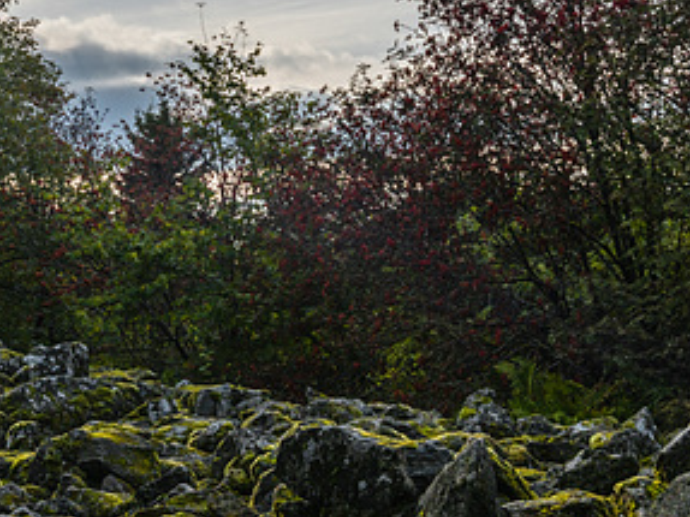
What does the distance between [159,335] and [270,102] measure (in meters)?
4.80

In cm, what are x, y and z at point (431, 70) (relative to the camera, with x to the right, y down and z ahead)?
(118, -259, 1326)

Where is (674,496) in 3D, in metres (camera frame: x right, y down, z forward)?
(1.61, 1.16, 5.00)

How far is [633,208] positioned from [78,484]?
7.97 metres

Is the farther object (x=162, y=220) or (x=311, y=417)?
(x=162, y=220)

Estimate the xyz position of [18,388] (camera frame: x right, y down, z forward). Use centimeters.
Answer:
(-293, 116, 856)

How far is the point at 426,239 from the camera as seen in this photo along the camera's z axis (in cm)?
1322

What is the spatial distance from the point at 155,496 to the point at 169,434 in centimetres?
178

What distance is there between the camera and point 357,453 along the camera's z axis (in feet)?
19.6

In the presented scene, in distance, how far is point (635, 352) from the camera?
11.2 meters

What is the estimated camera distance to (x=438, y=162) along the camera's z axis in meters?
12.8

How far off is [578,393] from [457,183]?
9.70ft

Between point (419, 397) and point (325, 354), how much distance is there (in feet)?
6.39

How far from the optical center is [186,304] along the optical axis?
50.5 ft

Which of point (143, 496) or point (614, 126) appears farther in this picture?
point (614, 126)

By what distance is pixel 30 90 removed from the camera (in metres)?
22.5

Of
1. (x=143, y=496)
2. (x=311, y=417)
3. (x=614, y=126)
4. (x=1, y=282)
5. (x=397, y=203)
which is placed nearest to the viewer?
(x=143, y=496)

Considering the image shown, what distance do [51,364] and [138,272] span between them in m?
4.96

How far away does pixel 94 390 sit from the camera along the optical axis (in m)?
9.04

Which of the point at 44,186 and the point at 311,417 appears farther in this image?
the point at 44,186

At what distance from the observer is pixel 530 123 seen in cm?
1227

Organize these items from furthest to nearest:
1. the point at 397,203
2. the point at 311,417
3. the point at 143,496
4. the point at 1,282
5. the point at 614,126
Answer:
the point at 1,282
the point at 397,203
the point at 614,126
the point at 311,417
the point at 143,496

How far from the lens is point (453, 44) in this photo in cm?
1314
